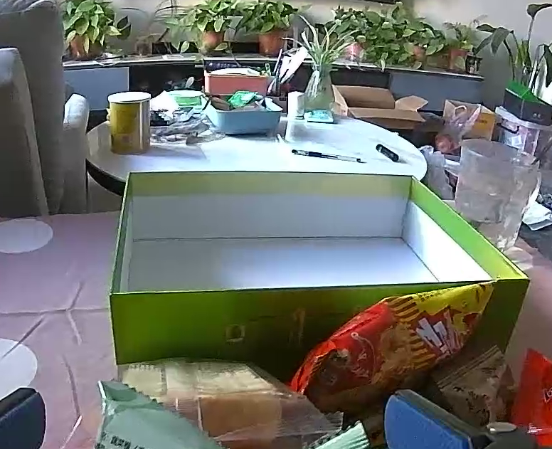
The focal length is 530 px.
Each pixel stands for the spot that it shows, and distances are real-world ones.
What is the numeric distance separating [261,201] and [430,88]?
2.552 metres

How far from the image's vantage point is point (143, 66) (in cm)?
230.9

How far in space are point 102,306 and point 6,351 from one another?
8.5 centimetres

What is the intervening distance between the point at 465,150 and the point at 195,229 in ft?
0.916

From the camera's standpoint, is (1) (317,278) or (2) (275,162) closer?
(1) (317,278)

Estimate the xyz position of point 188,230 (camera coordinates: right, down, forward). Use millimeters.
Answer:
(-80, 6, 485)

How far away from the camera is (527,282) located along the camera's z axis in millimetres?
338

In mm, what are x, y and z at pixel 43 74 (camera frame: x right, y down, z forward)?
(-290, -198, 619)

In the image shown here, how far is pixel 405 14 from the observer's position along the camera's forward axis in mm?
2762

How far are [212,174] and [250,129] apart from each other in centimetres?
74.1

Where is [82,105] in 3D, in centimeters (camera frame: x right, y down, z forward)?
(-39.2, -25.2, 103.6)

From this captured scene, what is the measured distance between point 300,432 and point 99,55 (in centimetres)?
240.5

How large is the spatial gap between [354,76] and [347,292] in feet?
8.197

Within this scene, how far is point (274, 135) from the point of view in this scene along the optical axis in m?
1.206

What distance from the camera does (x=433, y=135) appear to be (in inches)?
106.10

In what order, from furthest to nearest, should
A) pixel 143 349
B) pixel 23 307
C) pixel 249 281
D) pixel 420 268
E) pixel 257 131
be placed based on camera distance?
pixel 257 131 > pixel 420 268 > pixel 249 281 > pixel 23 307 > pixel 143 349

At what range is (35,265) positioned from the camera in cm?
42.6

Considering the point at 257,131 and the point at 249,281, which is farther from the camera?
the point at 257,131

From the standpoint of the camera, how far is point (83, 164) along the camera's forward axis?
36.09 inches

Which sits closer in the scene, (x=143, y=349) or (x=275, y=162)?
(x=143, y=349)

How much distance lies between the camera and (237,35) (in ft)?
8.105

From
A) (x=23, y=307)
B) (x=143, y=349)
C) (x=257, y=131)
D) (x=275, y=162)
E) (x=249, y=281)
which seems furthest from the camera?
(x=257, y=131)

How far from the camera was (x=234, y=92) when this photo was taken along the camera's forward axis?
138.4cm
